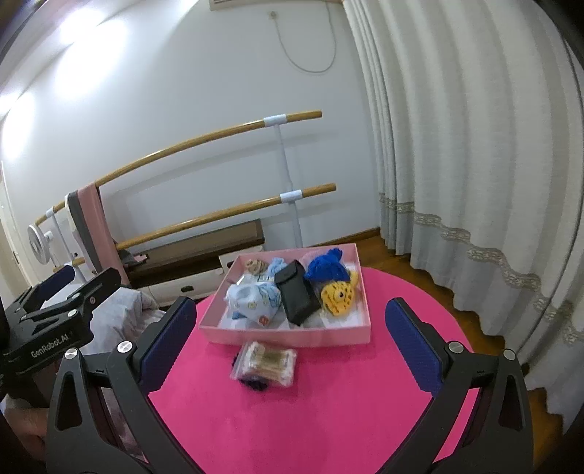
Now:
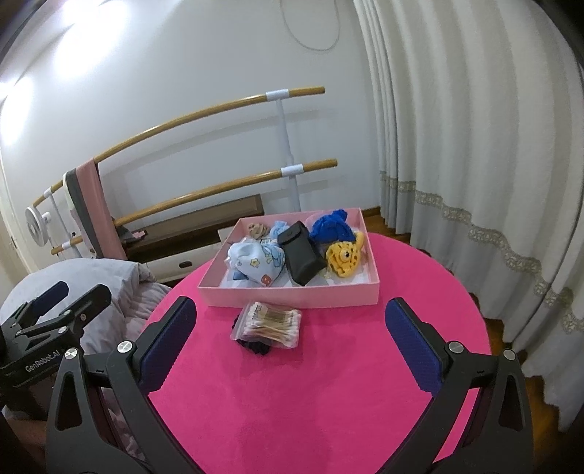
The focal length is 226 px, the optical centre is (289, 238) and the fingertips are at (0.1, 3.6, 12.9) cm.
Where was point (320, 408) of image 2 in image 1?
[316, 439]
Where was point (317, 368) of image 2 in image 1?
[312, 403]
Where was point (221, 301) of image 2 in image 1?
[220, 339]
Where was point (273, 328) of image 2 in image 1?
[270, 368]
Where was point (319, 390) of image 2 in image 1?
[315, 423]
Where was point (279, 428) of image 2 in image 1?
[276, 456]
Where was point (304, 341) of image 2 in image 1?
[299, 379]
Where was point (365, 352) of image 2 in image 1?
[357, 389]
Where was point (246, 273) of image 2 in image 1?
[244, 314]
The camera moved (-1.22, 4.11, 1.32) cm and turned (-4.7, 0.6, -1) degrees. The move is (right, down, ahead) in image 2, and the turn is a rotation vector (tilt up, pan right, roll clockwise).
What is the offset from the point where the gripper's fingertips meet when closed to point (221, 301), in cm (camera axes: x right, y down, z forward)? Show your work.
Same point in image 1: (220, 339)
Lens distortion: too large to triangulate
Estimated depth: about 35.9 cm
Right of the camera: about -11.7 cm
Down from the camera: about 10.7 cm
From the fingertips = (right, down, depth) - fingertips = (-11.7, 10.7, 35.9) - (0.1, 3.6, 12.9) = (-11.8, 7.1, 23.0) cm
If I closed now, would that point be between the fingertips? no
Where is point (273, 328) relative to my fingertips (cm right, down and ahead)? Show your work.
Same point in image 1: (270, 368)
Lens distortion: too large to triangulate
Estimated depth: about 27.5 cm
Right of the camera: about -2.1 cm
Down from the camera: about 11.6 cm
From the fingertips = (right, down, depth) - fingertips = (-2.1, 11.6, 27.5) - (0.1, 3.6, 12.9) = (-2.2, 8.0, 14.6) cm
If I closed now, would that point be between the fingertips? no
